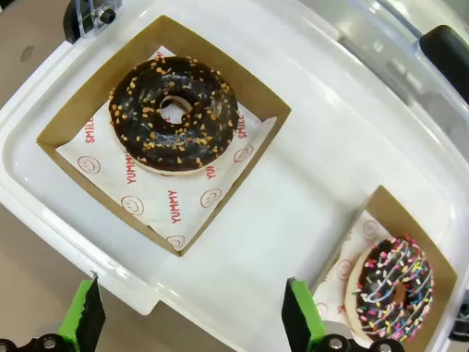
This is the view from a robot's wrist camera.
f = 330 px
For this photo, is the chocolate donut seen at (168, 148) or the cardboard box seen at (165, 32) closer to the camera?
The chocolate donut.
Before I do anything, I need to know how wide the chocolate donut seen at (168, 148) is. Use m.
About 0.088 m.
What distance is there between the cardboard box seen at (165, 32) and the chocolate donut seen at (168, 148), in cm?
Around 10.8 cm.
